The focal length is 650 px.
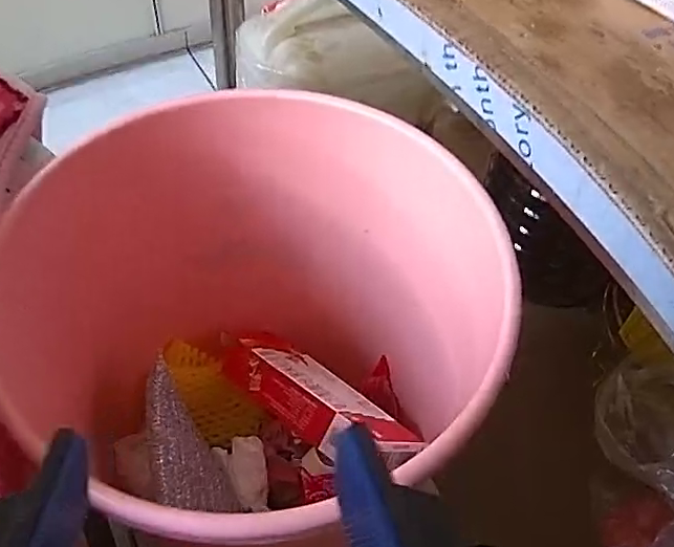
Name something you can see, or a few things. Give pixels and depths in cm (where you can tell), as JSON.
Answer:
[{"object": "red carton", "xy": [314, 402], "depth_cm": 35.0}, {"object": "pink bin", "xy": [252, 235], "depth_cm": 38.1}, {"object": "metal shelf", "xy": [629, 88], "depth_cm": 23.2}, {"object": "silver wrapper", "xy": [183, 444], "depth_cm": 34.0}, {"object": "yellow mesh", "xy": [199, 387]}]

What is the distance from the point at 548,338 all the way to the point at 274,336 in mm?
338

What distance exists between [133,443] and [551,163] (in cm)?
26.4

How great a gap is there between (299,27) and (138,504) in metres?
0.451

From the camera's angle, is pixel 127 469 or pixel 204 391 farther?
pixel 204 391

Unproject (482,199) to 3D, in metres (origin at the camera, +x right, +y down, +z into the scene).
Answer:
(0.064, -0.031, 0.274)

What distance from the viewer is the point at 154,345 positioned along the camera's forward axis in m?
0.392

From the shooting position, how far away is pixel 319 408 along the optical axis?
1.137 ft

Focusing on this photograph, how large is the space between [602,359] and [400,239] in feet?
1.100

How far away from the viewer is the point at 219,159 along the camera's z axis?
34.0 cm

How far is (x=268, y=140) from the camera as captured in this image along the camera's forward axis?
336 millimetres

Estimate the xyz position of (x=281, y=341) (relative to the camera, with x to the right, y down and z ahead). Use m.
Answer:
(-0.037, 0.045, 0.430)

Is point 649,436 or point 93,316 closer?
point 93,316

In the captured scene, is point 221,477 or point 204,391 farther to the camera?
point 204,391

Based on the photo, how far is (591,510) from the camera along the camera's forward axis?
499mm

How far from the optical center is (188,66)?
44.05 inches

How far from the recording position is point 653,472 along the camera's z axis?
0.369 meters

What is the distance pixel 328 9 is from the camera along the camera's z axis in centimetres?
55.0
